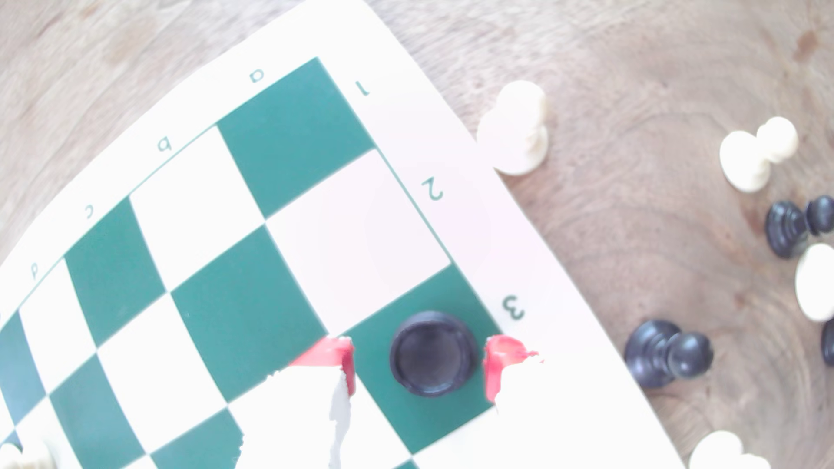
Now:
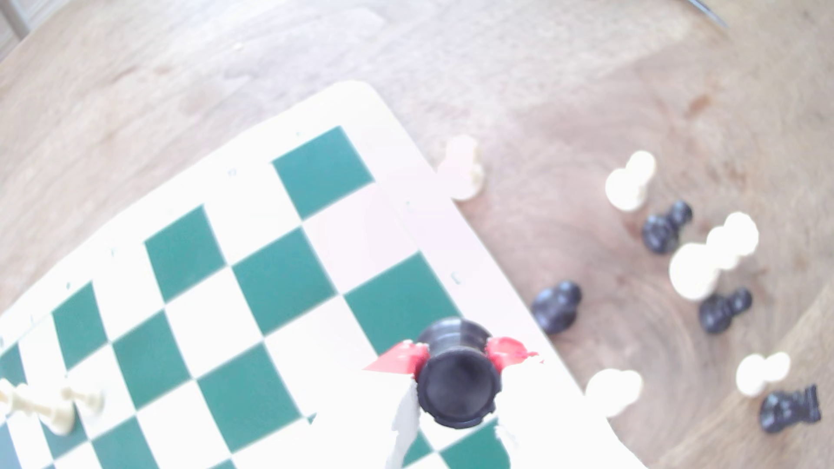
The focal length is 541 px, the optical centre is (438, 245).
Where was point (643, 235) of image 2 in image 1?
[766, 229]
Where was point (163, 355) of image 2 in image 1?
[106, 419]
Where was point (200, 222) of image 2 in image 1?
[128, 224]
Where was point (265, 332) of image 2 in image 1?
[228, 397]
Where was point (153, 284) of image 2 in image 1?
[80, 318]
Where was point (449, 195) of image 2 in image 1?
[493, 166]
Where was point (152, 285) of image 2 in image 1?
[79, 319]
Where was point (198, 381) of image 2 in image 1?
[153, 456]
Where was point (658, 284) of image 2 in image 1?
[782, 302]
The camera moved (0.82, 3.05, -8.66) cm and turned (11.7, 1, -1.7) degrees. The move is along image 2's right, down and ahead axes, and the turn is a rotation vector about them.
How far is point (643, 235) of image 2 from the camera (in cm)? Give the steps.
Match in image 1: (766, 229)
Lens distortion: too large to triangulate
Estimated depth ≈ 22.3 cm
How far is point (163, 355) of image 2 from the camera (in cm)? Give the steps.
Match in image 1: (106, 419)
Lens distortion: too large to triangulate
Estimated depth ≈ 20.4 cm
